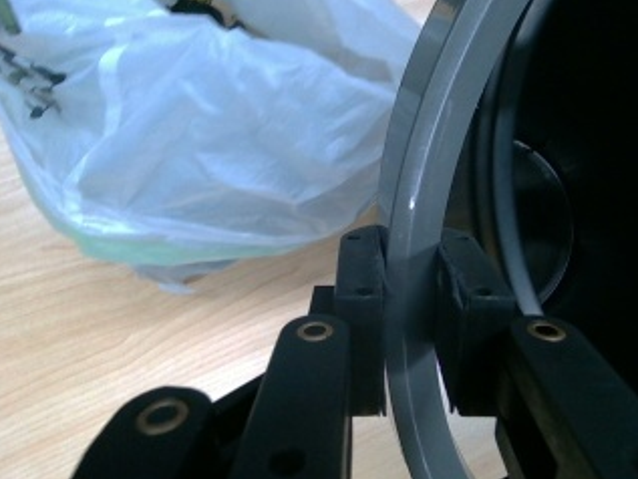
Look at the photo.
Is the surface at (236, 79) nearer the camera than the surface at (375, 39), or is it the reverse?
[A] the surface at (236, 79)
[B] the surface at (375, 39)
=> [A] the surface at (236, 79)
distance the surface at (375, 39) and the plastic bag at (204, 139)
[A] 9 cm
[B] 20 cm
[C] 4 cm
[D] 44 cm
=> [A] 9 cm
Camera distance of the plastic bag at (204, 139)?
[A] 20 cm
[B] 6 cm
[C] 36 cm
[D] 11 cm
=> [A] 20 cm
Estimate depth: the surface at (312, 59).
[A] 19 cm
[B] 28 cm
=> [A] 19 cm
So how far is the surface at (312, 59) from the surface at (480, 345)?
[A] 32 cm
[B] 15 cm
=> [B] 15 cm
